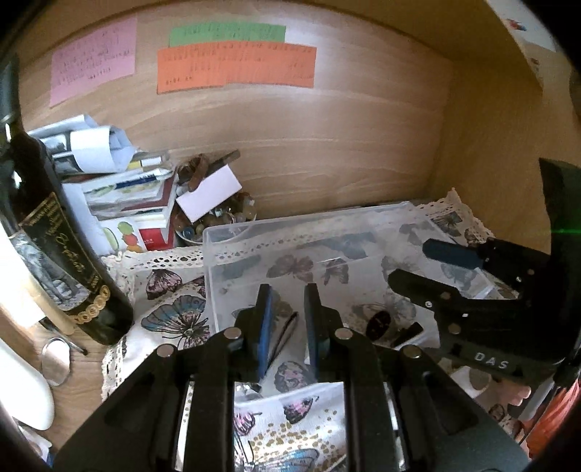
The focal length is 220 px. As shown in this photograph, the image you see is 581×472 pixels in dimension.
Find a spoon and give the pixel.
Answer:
(56, 358)

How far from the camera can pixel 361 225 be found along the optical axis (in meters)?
0.336

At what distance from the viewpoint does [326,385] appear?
15.6 centimetres

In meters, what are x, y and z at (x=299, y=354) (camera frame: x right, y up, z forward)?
(0.008, -0.107, 0.180)

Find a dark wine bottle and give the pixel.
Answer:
[62, 251]

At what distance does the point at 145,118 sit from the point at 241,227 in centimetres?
19.5

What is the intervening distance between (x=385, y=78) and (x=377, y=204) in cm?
25.2

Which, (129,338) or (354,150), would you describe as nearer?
(129,338)

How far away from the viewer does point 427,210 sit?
0.376m

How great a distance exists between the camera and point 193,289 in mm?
217

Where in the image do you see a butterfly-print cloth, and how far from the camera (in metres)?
(171, 320), 0.184 metres

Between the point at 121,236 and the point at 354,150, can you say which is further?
the point at 354,150

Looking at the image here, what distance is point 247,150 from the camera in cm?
28.9

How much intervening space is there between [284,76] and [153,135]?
187 millimetres

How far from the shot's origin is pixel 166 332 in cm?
17.4

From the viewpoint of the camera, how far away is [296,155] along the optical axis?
1.045 feet

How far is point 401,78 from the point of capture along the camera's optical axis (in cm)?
27.6

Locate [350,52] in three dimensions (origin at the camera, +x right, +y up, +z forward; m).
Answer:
(0.086, 0.262, 0.233)

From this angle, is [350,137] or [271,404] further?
[350,137]

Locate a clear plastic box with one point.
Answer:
(225, 236)

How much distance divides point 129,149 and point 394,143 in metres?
0.423
